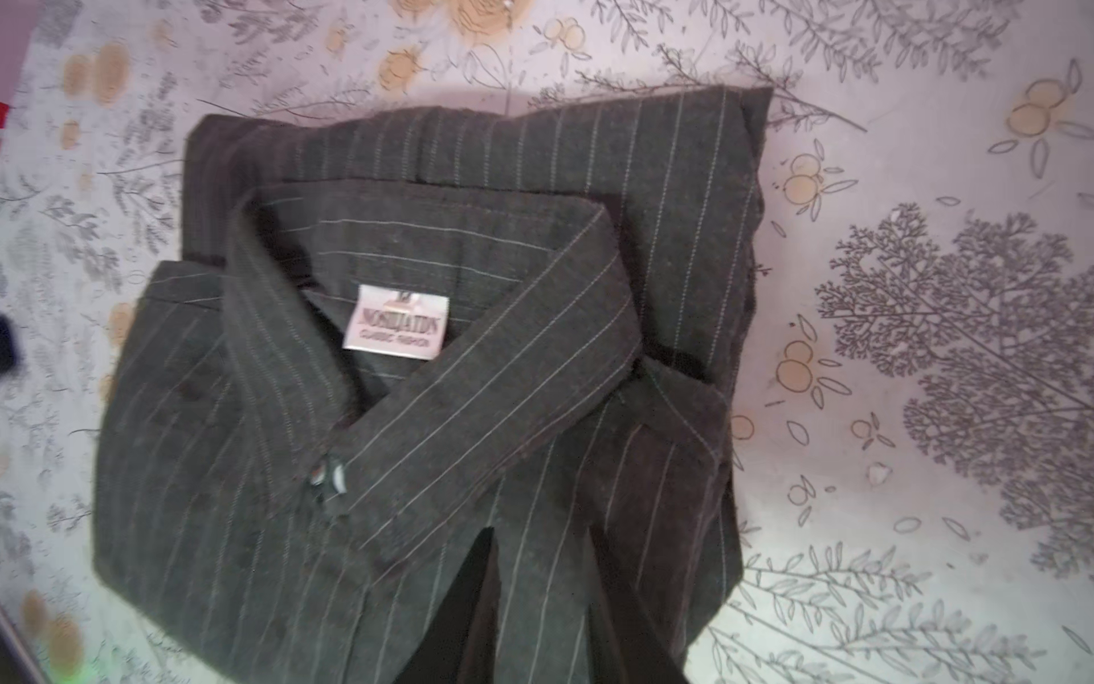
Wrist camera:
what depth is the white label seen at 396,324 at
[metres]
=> Roughly 0.134 m
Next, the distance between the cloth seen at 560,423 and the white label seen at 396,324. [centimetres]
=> Roughly 6.5 cm
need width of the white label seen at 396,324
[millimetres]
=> Roughly 21 mm
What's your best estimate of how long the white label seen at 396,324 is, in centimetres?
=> Roughly 3.3 cm
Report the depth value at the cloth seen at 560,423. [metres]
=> Roughly 0.118 m
